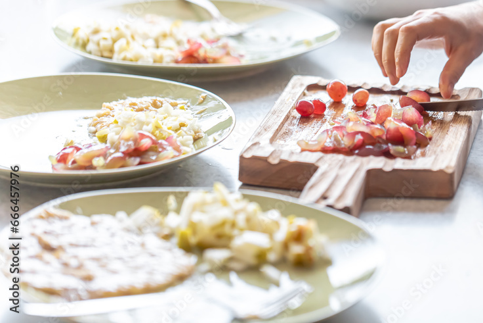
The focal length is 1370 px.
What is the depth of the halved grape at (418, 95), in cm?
113.8
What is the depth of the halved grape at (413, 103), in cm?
112.6
